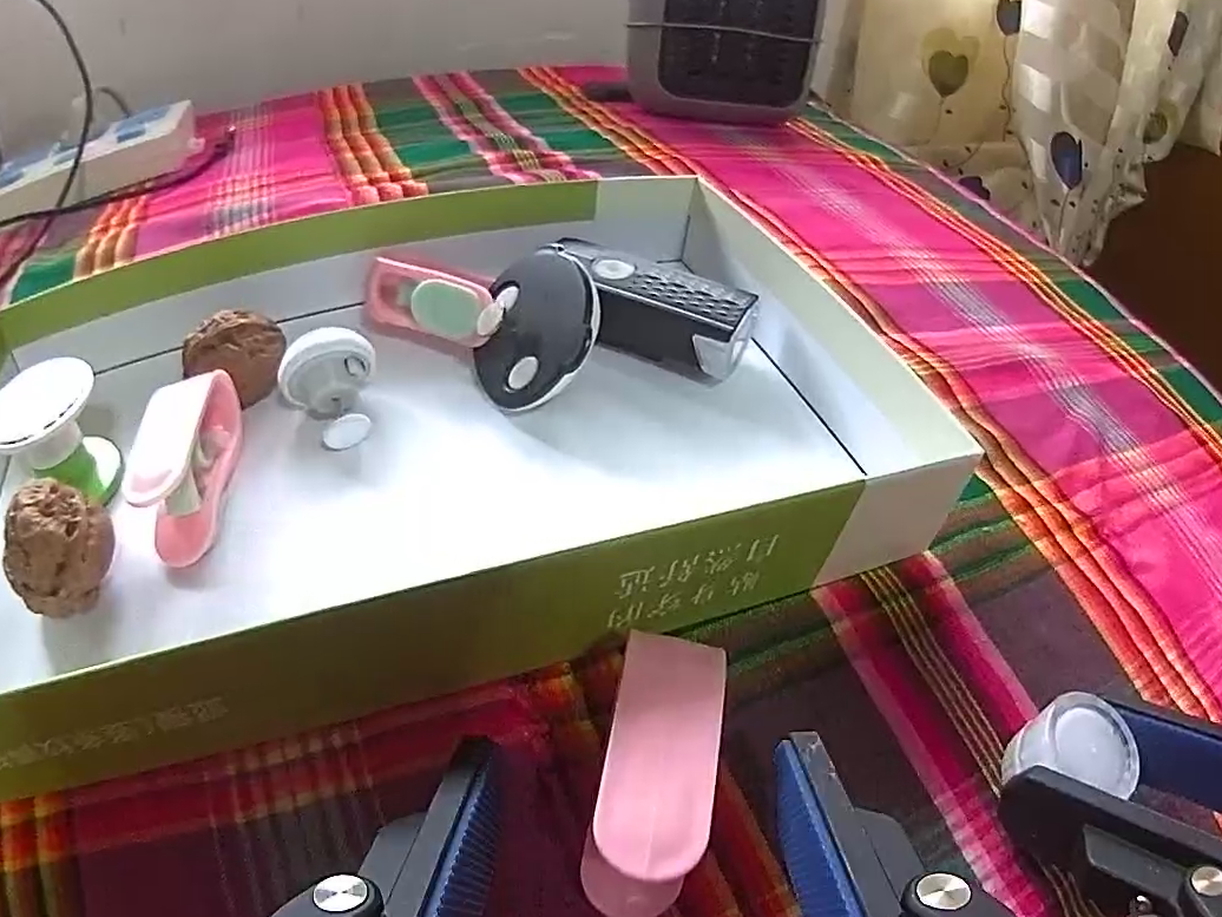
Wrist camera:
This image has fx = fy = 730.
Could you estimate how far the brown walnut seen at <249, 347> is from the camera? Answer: That's 16.4 cm.
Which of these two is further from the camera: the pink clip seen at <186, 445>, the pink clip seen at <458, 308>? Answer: The farther one is the pink clip seen at <458, 308>.
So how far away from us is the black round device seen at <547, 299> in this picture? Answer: 17.7 cm from the camera.
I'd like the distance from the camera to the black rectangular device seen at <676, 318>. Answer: About 18.8 cm from the camera.
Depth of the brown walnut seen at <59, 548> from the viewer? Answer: 11.5 cm, roughly.
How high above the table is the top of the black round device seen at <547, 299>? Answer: It reaches 3.4 cm.
